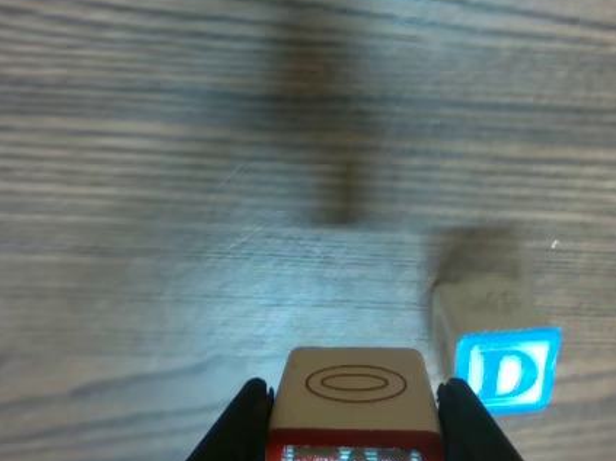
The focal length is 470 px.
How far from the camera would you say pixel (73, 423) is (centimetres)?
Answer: 18.2 cm
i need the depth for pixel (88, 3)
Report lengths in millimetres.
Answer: 126 mm
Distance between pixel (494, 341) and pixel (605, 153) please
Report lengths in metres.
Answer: 0.067 m
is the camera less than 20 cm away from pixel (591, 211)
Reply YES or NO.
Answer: YES
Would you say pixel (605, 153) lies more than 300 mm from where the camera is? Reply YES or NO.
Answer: NO
